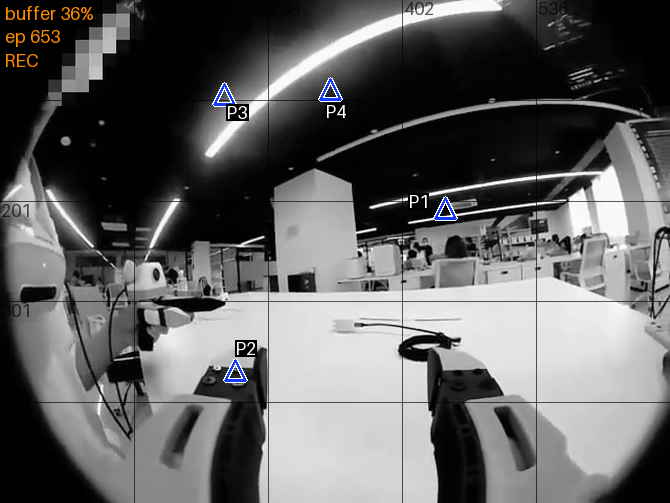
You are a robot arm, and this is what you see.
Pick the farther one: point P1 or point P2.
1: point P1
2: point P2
1

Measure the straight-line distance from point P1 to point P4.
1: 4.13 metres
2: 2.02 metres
1

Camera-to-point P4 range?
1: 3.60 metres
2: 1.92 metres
2

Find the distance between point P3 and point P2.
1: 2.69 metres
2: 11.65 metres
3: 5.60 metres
1

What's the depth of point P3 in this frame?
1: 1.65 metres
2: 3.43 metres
1

